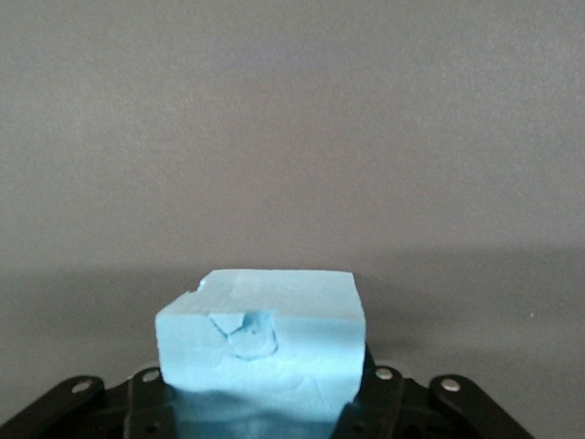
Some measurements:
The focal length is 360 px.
**Need depth of the blue block located at x=263, y=320 from the camera.**
~10.3 cm

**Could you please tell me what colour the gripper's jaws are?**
The gripper's jaws are black.

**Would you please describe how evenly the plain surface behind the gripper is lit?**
It is unevenly lit, with a darker shadowed band across the lower part of the surface.

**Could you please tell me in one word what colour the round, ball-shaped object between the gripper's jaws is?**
Block-shaped

